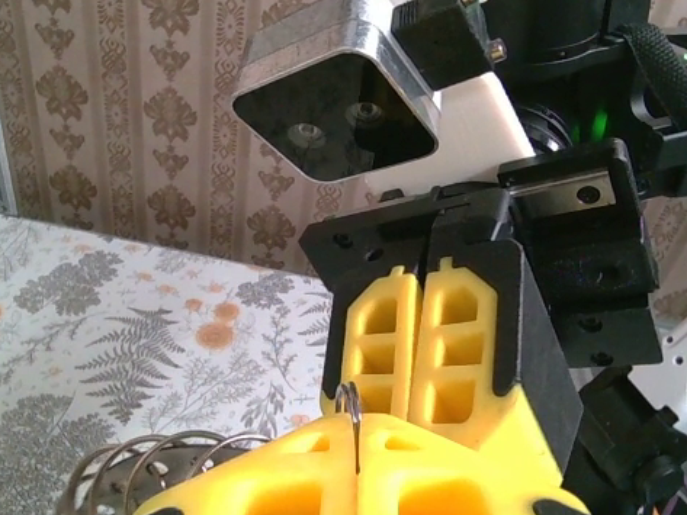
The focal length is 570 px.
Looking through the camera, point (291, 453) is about 8 cm away.
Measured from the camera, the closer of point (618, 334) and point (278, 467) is point (278, 467).
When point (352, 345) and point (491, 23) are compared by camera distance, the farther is point (491, 23).
